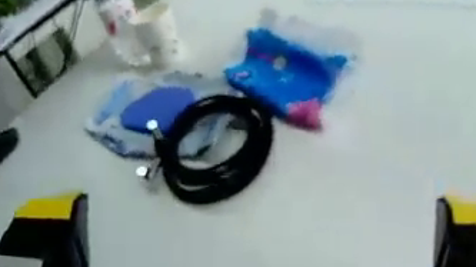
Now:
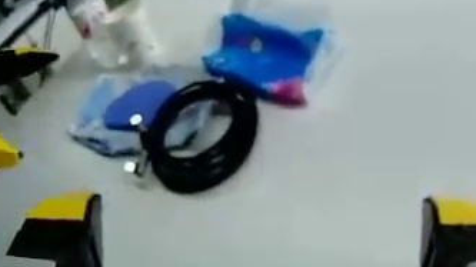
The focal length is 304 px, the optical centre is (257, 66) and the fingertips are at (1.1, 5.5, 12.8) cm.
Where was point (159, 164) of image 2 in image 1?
[170, 173]
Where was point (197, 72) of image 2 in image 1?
[218, 83]
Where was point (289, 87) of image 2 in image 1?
[306, 110]
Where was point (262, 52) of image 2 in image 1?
[284, 70]
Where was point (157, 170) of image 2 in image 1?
[168, 178]
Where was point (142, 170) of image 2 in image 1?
[153, 176]
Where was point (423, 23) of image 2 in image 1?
[449, 54]
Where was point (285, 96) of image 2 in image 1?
[301, 118]
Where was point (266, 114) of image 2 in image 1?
[281, 132]
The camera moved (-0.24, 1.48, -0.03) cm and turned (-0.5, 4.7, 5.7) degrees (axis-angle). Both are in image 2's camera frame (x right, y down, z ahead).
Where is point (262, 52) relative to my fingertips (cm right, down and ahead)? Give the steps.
In image 1: (284, 70)
Lens distortion: small
Corrected for the turn = (284, 70) rotated by (0.5, -4.7, -5.7) degrees = (259, 66)
Shift in y = 66 − 52 = 14 px
Pixels from centre = 66 − 66 = 0 px
Depth = (focal length × move down − pixels from centre × move ahead) / shift = (304 × 1.48 − 0 × (-0.03)) / 14 = (449.92 − 0) / 14 = 449.92 / 14 = 32.1 cm
Right of the camera = (x − centre x) × depth / focal length = (262 − 257) × 32.1 / 304 = 0.5 cm
Down from the camera = (y − centre y) × depth / focal length = (52 − 66) × 32.1 / 304 = -1.5 cm
From the fingertips = (right, down, depth) − fingertips = (0.5, -1.5, 32.1) − (1.1, 5.5, 12.8) = (-0.6, -7.0, 19.3) cm
Between the fingers? no
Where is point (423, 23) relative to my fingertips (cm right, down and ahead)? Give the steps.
In image 1: (449, 54)
Lens distortion: too large to triangulate
Depth by eye ≈ 29.7 cm
Right of the camera ≈ 18.4 cm
Down from the camera ≈ -4.8 cm
From the fingertips = (right, down, depth) − fingertips = (18.4, -4.8, 29.7) − (1.1, 5.5, 12.8) = (17.3, -10.3, 16.9) cm
Between the fingers? no
